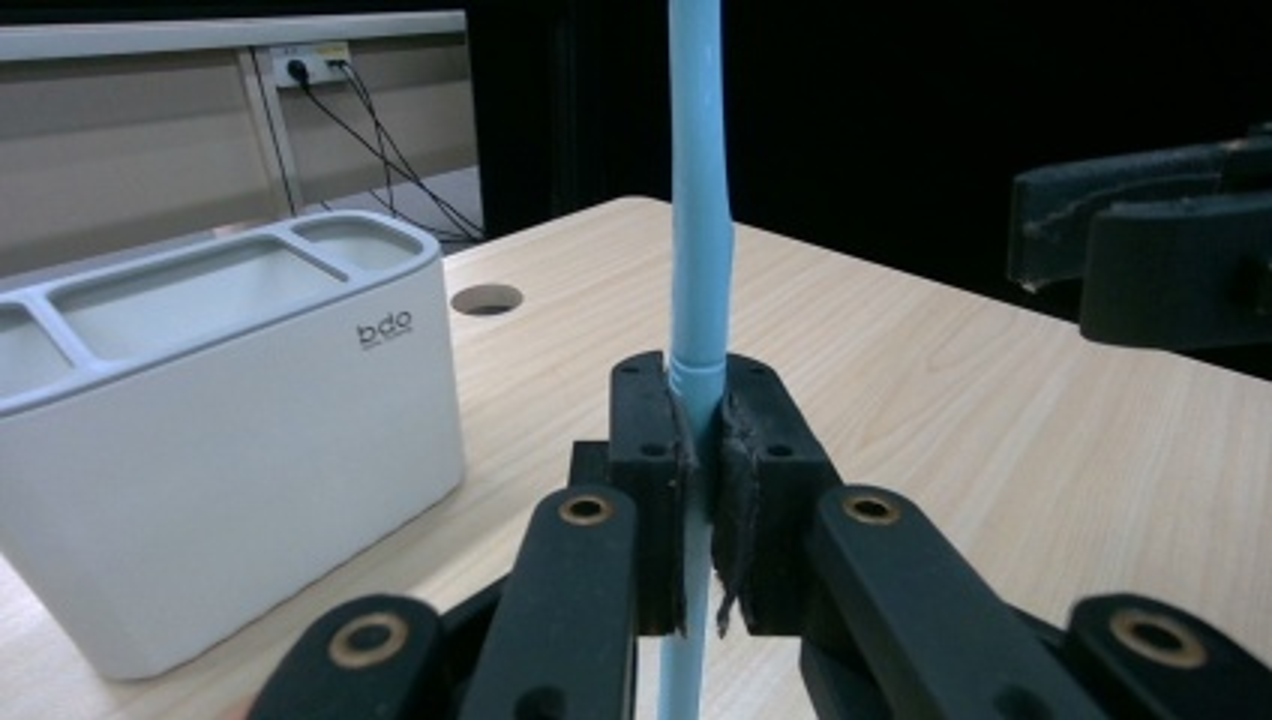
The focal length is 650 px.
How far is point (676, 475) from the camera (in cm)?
7.8
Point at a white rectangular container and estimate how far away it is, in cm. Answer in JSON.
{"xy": [232, 409], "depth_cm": 19.2}
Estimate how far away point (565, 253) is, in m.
0.522
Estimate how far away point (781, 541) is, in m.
0.080
